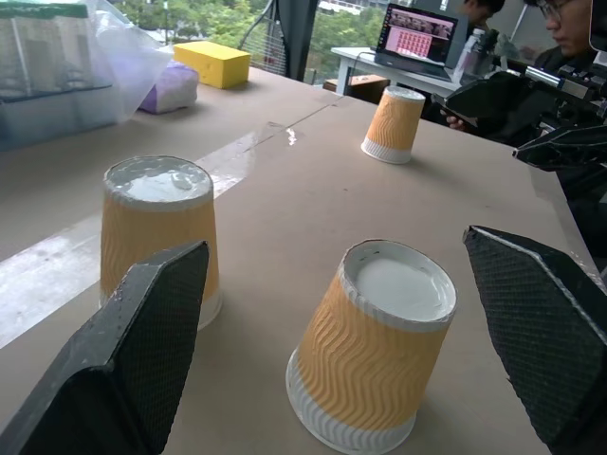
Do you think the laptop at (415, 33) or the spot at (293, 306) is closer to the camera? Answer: spot at (293, 306)
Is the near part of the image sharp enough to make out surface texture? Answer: Yes, the wavy texture on the nearest cup is clearly visible.
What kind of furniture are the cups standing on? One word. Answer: Table
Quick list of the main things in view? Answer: Three upside-down paper cups, a yellow block, a purple and white pack, a clear plastic bag, a plastic container, a laptop, bottles, people and the gripper fingers.
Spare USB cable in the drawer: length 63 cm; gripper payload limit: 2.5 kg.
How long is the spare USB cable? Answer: The spare USB cable is 63 cm long.
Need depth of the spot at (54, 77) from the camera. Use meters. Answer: 0.366
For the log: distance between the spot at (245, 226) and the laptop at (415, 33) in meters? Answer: 1.317
